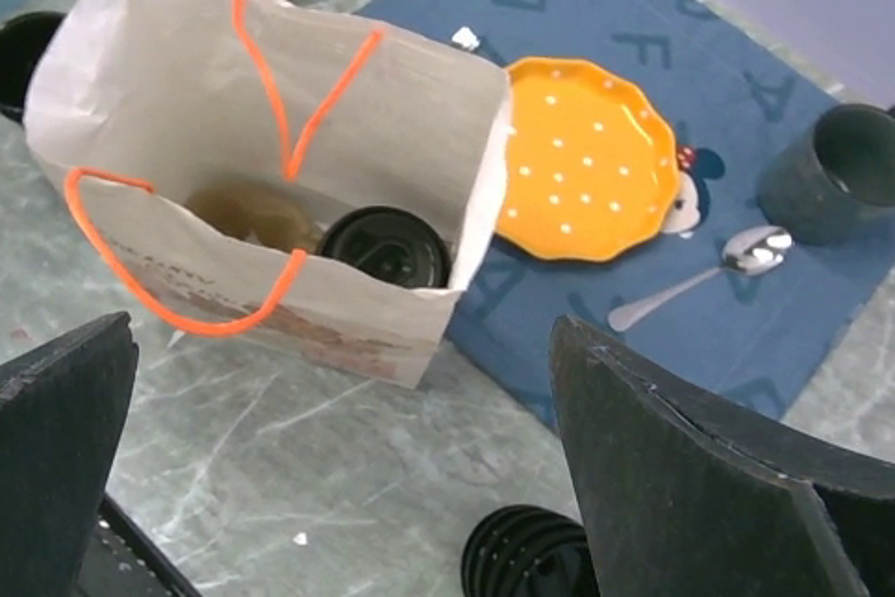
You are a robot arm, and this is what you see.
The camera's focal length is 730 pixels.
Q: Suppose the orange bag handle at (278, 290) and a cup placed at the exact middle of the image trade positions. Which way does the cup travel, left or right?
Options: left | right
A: left
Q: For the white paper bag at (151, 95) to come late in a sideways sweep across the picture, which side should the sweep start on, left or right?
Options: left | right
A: right
